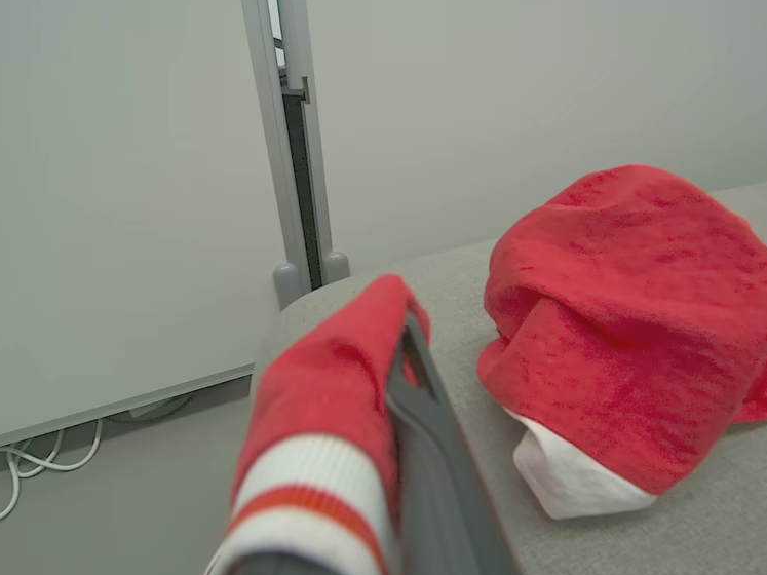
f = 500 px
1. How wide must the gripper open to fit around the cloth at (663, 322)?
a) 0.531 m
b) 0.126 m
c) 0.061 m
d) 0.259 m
b
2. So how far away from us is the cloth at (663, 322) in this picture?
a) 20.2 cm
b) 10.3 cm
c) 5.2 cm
a
